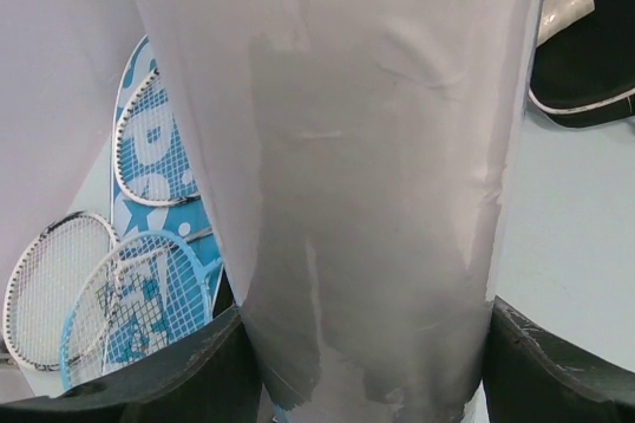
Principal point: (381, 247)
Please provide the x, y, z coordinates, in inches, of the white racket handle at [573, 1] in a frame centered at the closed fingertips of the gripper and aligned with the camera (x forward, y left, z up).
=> 7.4, -5.6, 7.8
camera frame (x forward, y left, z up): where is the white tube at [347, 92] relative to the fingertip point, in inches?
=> -3.2, 0.1, 1.6
